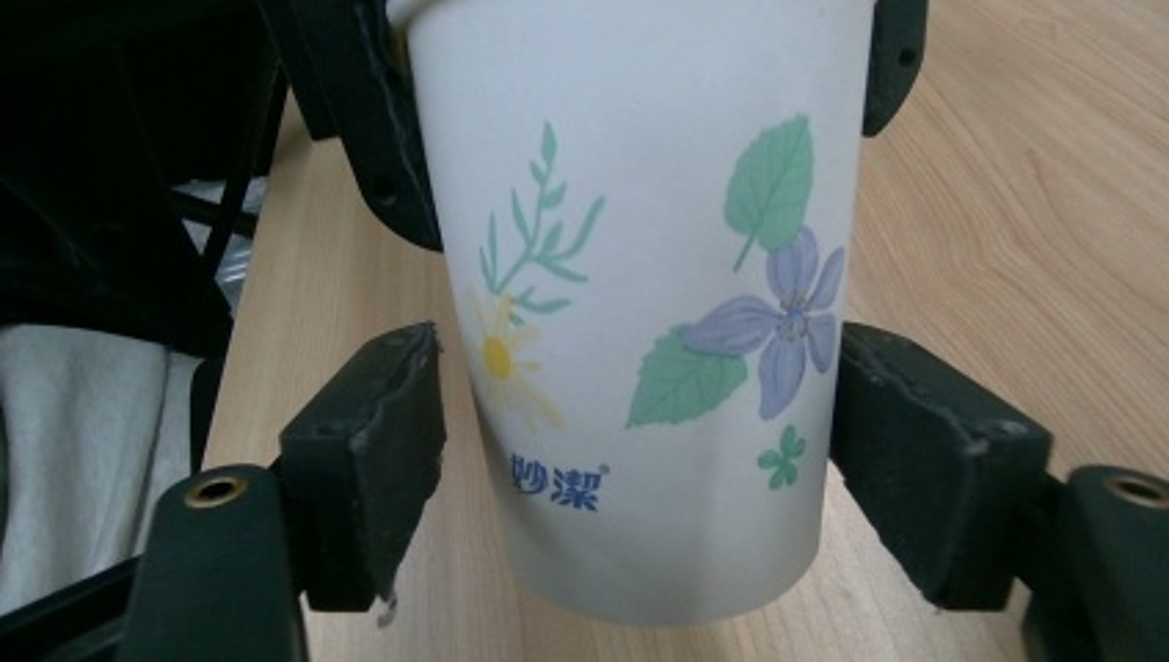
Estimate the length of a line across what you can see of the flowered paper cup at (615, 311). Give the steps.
Physical size ≈ 4.8 cm
Edges: (459, 311), (839, 311)
Size in the image = 839 - 459 = 380 px
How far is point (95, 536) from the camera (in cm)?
22.4
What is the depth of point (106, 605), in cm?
6.6
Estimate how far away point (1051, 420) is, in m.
0.181
